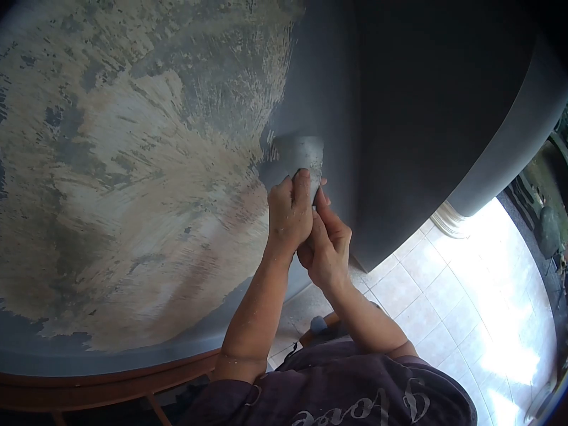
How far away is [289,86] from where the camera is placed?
221mm

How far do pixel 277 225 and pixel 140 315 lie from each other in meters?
0.416

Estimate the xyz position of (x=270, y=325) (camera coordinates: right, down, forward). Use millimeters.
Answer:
(-18, 163, 287)

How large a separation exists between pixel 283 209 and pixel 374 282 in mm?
1414

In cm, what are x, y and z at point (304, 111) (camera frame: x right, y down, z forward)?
(2.9, -13.4, 26.6)

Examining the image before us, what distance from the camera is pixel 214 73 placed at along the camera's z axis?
0.160 metres

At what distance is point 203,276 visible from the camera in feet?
1.409

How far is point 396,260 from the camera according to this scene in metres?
1.417

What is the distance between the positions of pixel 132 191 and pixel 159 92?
11.0 centimetres

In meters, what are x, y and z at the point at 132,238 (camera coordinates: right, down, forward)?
(-0.194, 0.031, 0.230)

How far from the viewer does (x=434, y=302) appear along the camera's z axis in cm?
123.1

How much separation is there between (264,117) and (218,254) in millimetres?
280

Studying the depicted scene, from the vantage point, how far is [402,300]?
1320 millimetres

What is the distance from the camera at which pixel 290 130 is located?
28.0 cm

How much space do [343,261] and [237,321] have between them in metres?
0.174

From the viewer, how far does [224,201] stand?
30.4 centimetres

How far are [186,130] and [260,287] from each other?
20.9 cm

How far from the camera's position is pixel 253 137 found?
0.825ft
